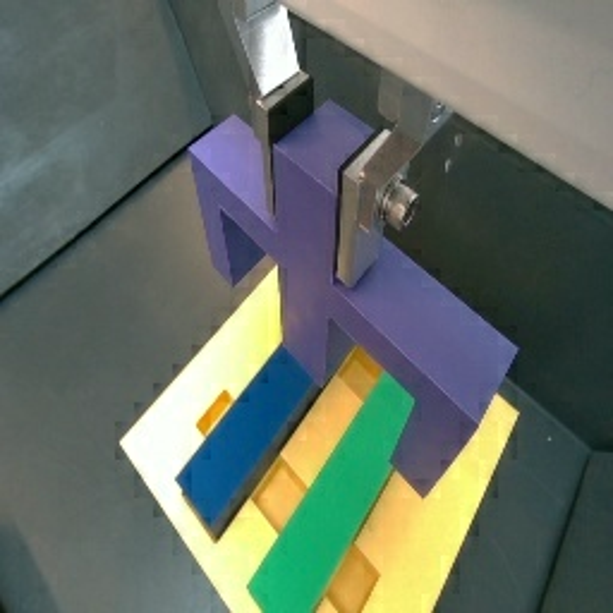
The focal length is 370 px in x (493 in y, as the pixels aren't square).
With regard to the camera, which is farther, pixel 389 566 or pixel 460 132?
pixel 460 132

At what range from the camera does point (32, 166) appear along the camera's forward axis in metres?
0.423

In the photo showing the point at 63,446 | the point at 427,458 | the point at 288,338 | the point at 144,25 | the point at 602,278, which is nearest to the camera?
the point at 427,458

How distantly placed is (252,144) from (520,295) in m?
0.281

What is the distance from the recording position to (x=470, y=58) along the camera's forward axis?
65mm

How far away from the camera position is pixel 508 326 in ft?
1.188

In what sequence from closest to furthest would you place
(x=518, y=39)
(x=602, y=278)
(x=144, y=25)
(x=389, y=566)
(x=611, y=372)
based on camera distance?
(x=518, y=39) < (x=389, y=566) < (x=602, y=278) < (x=611, y=372) < (x=144, y=25)

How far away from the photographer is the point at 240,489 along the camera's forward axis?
0.851 feet

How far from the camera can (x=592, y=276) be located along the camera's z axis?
11.56 inches

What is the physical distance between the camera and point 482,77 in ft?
0.213

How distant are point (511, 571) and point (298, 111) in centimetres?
33.0

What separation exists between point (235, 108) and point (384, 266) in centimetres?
40.6

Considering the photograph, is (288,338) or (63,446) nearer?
(288,338)

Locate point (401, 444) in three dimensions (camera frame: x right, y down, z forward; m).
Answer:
(0.046, 0.047, 0.168)

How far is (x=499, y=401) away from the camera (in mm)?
314

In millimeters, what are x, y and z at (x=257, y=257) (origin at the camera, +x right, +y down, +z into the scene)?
(-27, -24, 242)

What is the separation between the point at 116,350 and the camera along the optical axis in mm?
388

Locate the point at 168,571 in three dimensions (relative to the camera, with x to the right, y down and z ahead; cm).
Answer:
(-10.7, 16.3, 30.3)

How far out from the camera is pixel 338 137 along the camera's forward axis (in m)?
0.134

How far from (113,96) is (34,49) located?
85mm

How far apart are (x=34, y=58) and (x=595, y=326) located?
0.606 meters

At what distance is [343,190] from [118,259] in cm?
39.5

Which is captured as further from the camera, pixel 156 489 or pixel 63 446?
pixel 63 446
